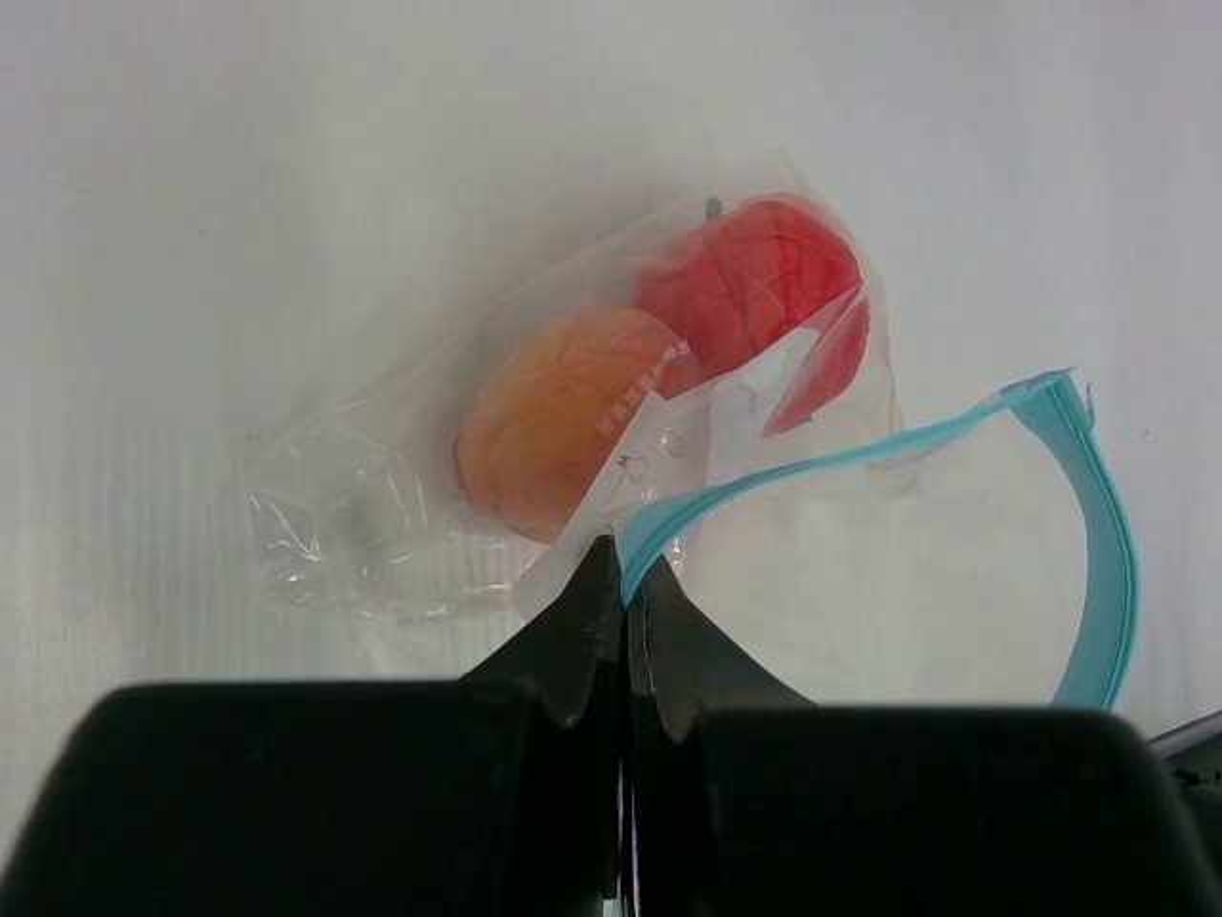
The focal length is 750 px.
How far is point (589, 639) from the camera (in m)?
0.093
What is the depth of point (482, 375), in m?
0.215
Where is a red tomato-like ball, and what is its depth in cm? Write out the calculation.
Location: (760, 272)
Edges: (696, 230), (853, 378)
Size in the image = sqrt((853 - 696)^2 + (378 - 230)^2) = 216 px
Physical size ≈ 6.2 cm
Depth = focal length * physical size / size in the image = 750 * 6.2 / 216 = 21.5 cm
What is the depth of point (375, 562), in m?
0.198
